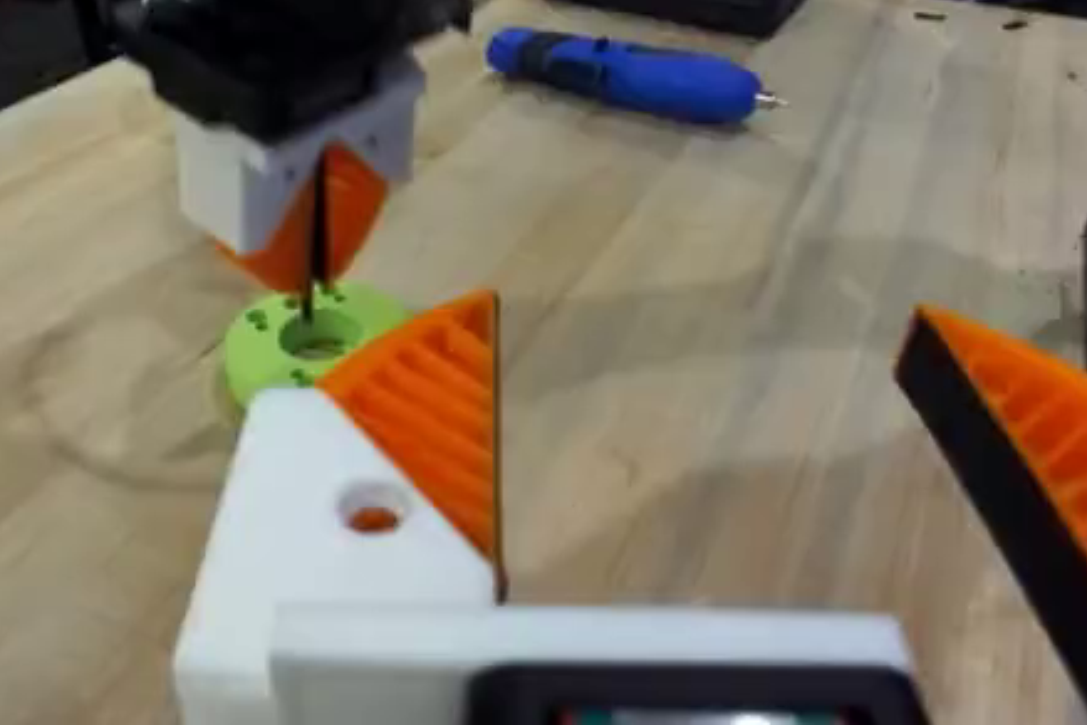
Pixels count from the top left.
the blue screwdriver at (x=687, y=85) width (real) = 43 millimeters
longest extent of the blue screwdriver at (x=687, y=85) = 226 millimeters
